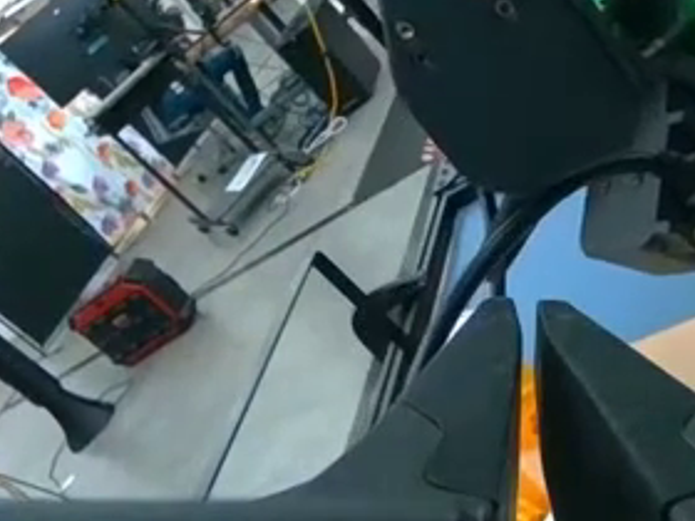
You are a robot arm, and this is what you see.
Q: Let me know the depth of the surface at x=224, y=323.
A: 3.52 meters
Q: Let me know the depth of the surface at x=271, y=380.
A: 2.88 meters
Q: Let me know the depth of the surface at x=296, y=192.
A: 4.14 meters
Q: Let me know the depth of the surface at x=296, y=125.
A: 4.35 meters
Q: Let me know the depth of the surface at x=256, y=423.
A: 2.72 meters
